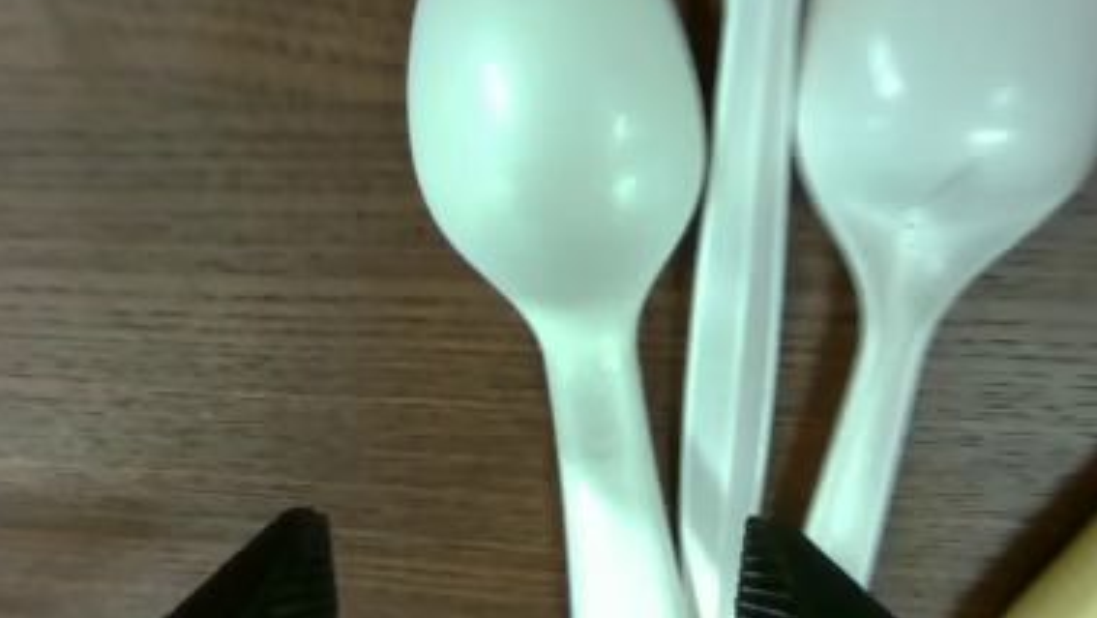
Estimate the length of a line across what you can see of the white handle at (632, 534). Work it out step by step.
Actual span ≈ 1.5 cm
Endpoints: (568, 546), (668, 529)
Span in the image = sqrt((668 - 568)^2 + (546 - 529)^2) = 101 px
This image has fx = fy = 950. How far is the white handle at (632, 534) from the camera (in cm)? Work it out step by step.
Distance from the camera = focal length * actual span / span in the image = 950 * 1.5 / 101 = 14.1 cm
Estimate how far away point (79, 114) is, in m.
0.12
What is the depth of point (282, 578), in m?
0.08
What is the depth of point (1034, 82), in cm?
10.2
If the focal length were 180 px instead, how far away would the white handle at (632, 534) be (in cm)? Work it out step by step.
Distance from the camera = focal length * actual span / span in the image = 180 * 1.5 / 101 = 2.7 cm
